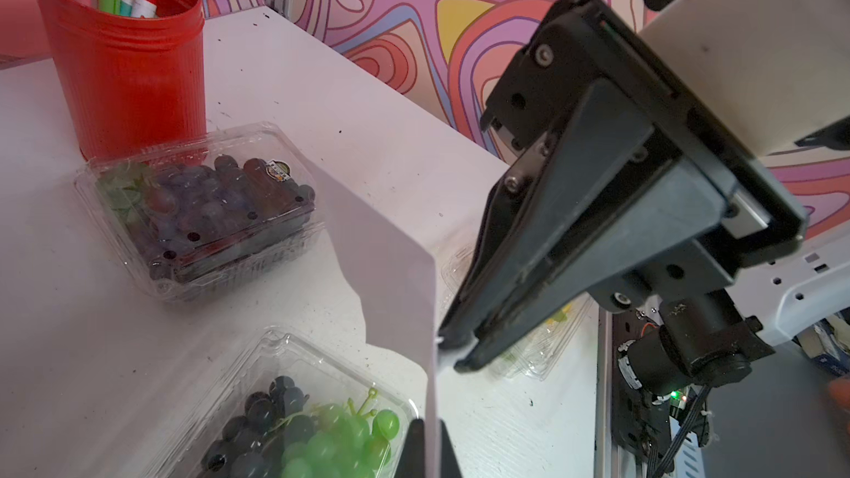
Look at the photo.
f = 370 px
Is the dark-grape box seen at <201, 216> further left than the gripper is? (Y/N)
Y
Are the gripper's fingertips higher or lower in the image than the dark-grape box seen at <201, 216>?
lower
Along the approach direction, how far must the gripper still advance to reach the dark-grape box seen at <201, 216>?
19.8 centimeters
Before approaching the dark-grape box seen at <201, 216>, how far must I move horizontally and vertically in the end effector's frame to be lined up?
left 17.2 centimeters, then down 3.1 centimeters
